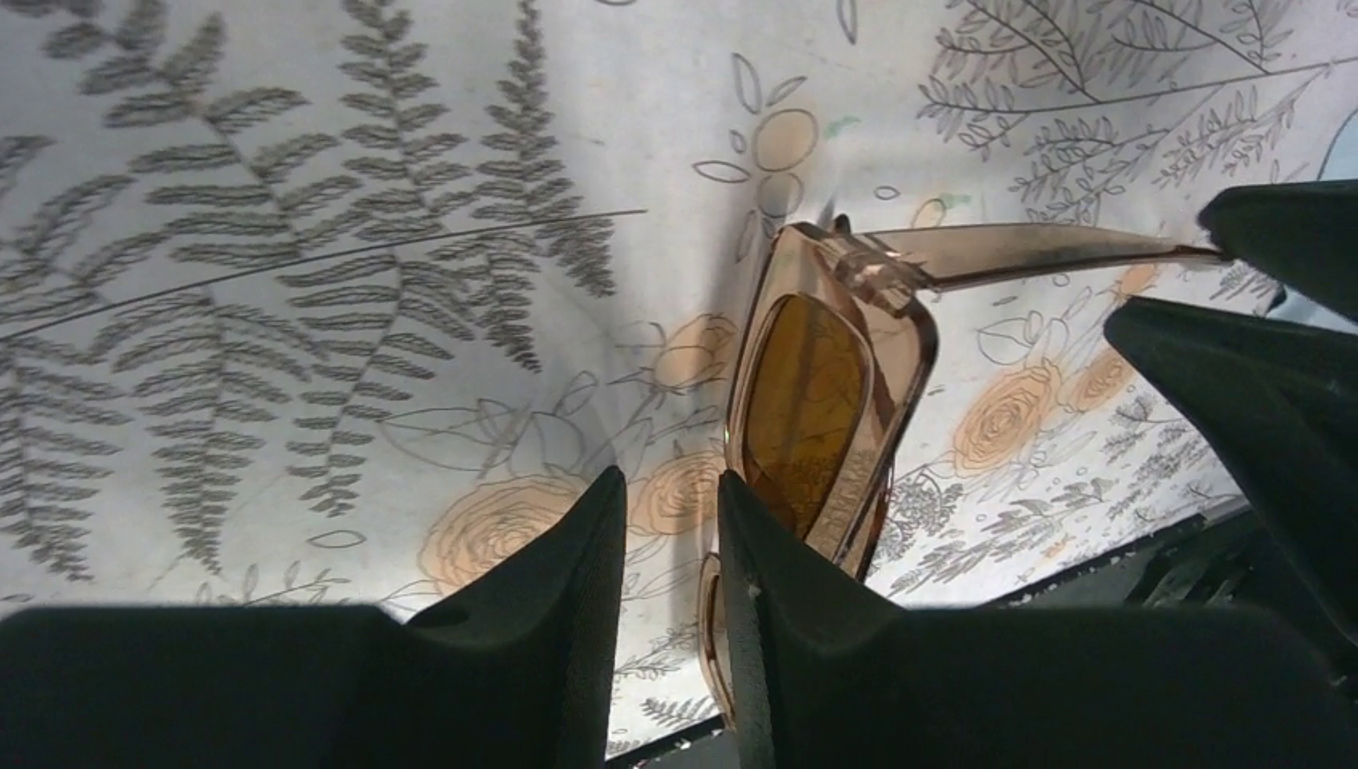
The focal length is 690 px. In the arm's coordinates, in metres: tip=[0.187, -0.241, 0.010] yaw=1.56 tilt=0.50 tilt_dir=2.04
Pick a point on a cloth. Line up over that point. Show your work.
Cloth: at (388, 220)
Where the gripper would land: (660, 460)
Offset right in the picture ≈ -0.042 m
Offset up in the picture ≈ 0.065 m
Picture right, in the arm's axes = (cos(yaw), sin(yaw)) = (cos(1.56), sin(1.56)) = (0.011, 1.000)
Picture up, in the arm's axes = (-sin(yaw), cos(yaw)) = (-1.000, 0.011)
Move = offset right × picture right + offset up × picture up = -0.042 × (0.011, 1.000) + 0.065 × (-1.000, 0.011) = (-0.065, -0.041) m
Goal = tip + move = (0.187, -0.241) + (-0.065, -0.041) = (0.122, -0.282) m
Distance to move = √((-0.065)² + (-0.041)²) = 0.077 m
Already lined up (within 0.02 m)? 0.077 ≥ 0.02, so no
